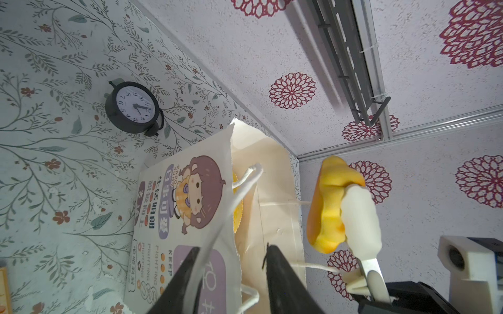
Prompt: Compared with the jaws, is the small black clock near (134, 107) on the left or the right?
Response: Left

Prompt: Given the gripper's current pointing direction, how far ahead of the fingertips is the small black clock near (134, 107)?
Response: 11.1 inches

